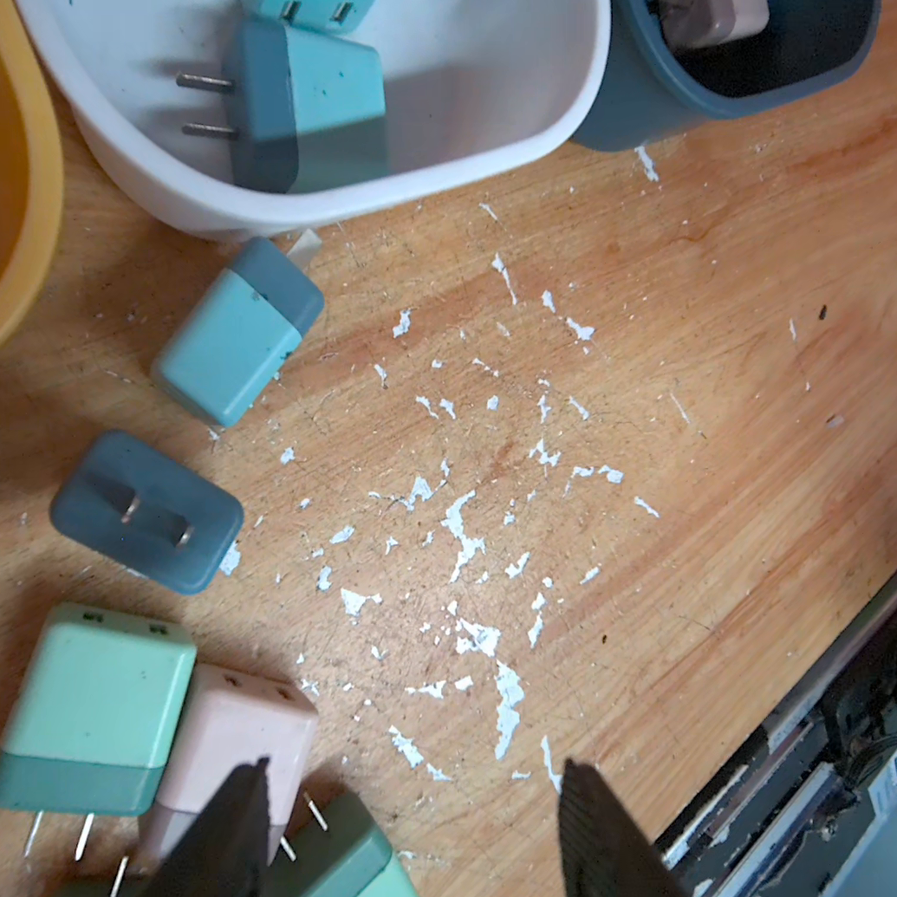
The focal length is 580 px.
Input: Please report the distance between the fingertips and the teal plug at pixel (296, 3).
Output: 20.6 cm, roughly.
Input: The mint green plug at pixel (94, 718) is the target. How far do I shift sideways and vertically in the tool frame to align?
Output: Move 8.3 cm left and 3.9 cm down.
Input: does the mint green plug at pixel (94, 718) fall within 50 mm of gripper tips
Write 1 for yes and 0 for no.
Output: 0
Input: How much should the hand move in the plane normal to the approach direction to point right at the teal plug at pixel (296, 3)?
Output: It's 3.5 cm left and 12.5 cm up.
